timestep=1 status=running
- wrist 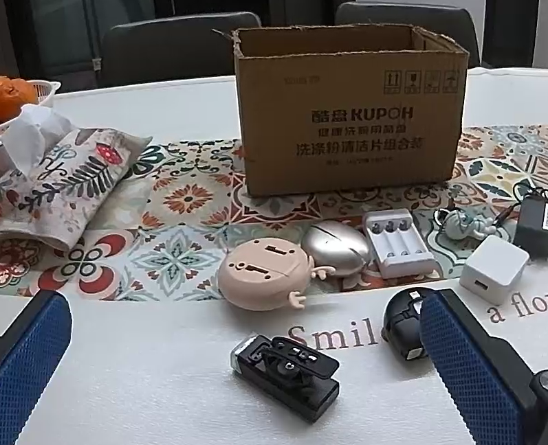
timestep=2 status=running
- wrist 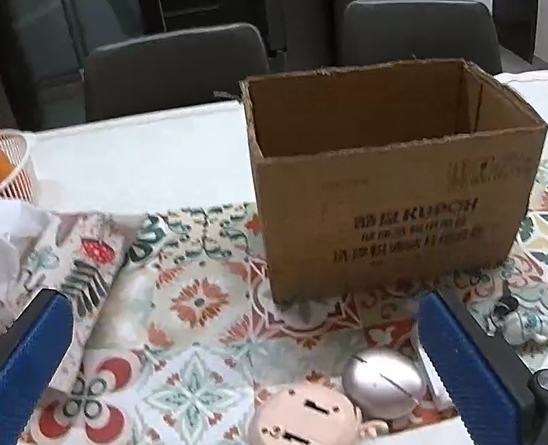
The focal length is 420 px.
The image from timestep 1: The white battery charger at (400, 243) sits 363 mm from the camera.
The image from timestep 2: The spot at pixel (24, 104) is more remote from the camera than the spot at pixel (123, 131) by 916 mm.
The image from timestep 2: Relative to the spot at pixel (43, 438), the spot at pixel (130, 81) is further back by 470 mm.
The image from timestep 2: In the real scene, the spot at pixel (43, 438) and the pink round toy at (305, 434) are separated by 205 mm, point to point.
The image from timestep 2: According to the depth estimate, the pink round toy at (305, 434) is 239 mm from the camera.
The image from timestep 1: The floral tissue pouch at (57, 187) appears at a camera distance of 370 mm.
